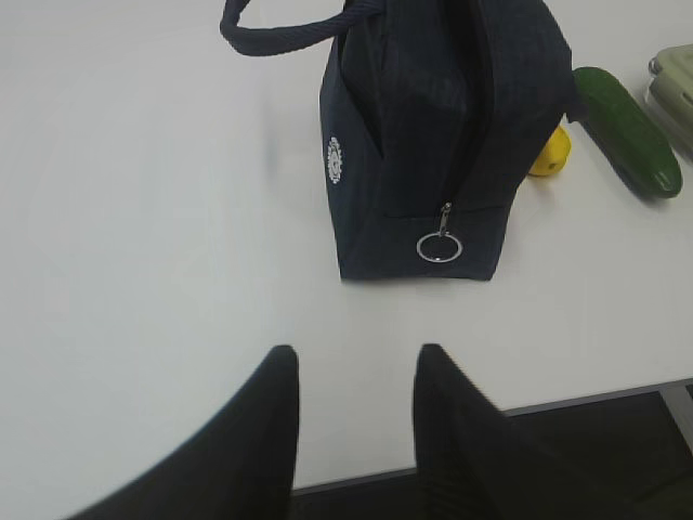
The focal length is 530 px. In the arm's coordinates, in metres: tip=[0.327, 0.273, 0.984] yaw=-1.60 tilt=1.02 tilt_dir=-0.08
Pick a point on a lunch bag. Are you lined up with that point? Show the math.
Lunch bag: pixel (432, 119)
Going straight down, the gripper lands: below the picture
Offset right in the picture ≈ 0.051 m
Offset up in the picture ≈ 0.188 m
Picture right, in the arm's axes = (cos(yaw), sin(yaw)) = (cos(-1.60), sin(-1.60)) = (-0.029, -1.000)
Picture up, in the arm's axes = (-sin(yaw), cos(yaw)) = (1.000, -0.029)
Move = offset right × picture right + offset up × picture up = 0.051 × (-0.029, -1.000) + 0.188 × (1.000, -0.029) = (0.187, -0.056) m
New position = tip + move = (0.327, 0.273) + (0.187, -0.056) = (0.514, 0.217) m
Distance to move = √(0.187² + (-0.056)²) = 0.195 m
Lined up (within 0.02 m)? 0.195 ≥ 0.02, so no
